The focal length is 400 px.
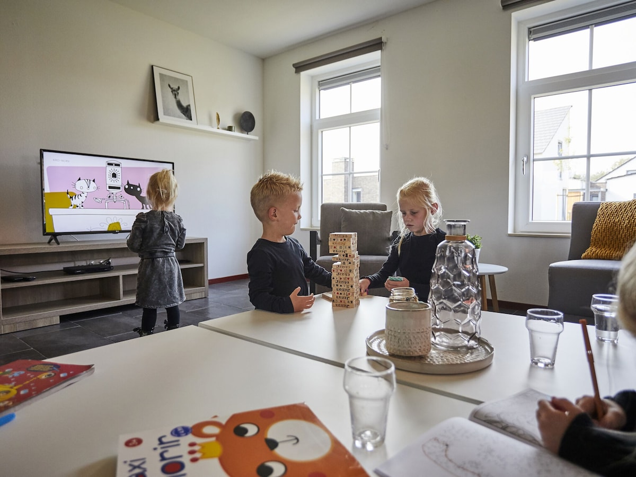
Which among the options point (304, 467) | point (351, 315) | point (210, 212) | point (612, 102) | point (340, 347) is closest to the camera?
point (304, 467)

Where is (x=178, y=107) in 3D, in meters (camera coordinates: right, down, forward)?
(-1.46, -1.37, 4.20)

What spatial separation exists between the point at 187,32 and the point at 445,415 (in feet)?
15.7

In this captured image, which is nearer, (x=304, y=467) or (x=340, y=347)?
(x=304, y=467)

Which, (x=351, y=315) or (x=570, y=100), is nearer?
(x=351, y=315)

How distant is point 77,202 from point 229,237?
1841mm

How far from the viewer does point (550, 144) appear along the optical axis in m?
3.29

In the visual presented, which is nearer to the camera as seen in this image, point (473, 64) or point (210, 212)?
point (473, 64)

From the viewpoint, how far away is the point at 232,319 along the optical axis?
1.09 metres

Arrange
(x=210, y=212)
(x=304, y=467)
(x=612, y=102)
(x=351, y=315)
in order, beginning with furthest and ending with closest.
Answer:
(x=210, y=212) > (x=612, y=102) > (x=351, y=315) > (x=304, y=467)

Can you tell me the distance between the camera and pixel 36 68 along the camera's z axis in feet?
10.7

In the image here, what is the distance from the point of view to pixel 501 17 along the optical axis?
3.29 m

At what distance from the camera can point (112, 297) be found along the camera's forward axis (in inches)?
135

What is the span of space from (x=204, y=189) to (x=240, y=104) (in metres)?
1.21

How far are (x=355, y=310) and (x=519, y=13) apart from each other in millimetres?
3289

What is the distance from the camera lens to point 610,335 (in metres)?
0.87

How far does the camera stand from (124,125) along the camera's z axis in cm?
383

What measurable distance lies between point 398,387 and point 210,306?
3112mm

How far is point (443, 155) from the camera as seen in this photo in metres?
3.66

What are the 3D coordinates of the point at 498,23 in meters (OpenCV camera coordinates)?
(1.50, -1.79, 3.31)

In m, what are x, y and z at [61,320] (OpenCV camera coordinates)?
(-1.98, 0.64, 3.08)

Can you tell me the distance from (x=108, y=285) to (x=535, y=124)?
3894mm

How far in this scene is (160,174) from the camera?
250cm
